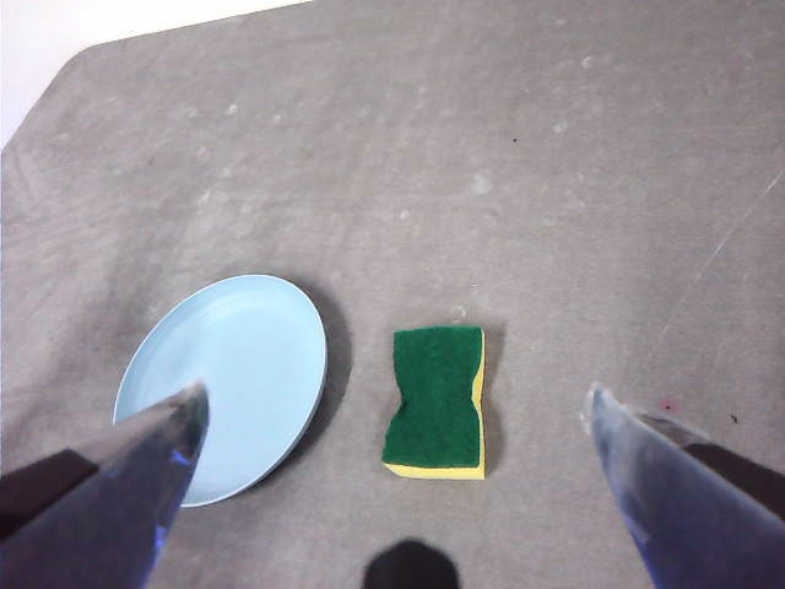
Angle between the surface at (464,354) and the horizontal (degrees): 14
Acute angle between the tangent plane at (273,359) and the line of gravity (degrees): 89
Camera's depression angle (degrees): 54
